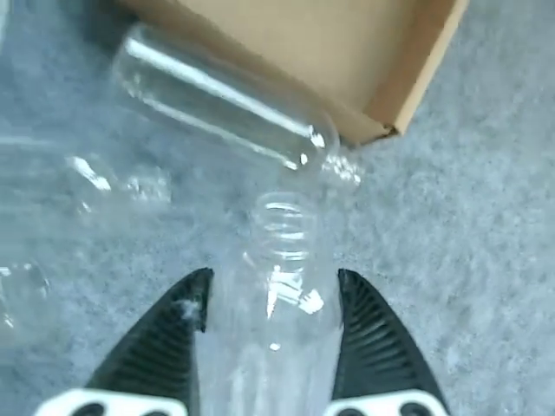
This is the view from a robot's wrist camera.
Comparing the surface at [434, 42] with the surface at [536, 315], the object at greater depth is the surface at [536, 315].
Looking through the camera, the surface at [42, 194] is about 17.3 cm away.
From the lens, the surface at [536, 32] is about 22.3 cm away.
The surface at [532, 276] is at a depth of 22.5 cm.
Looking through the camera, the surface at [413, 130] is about 20.8 cm away.
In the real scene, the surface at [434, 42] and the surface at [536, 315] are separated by 16.7 cm, point to point.
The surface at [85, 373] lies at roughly 17.8 cm from the camera.
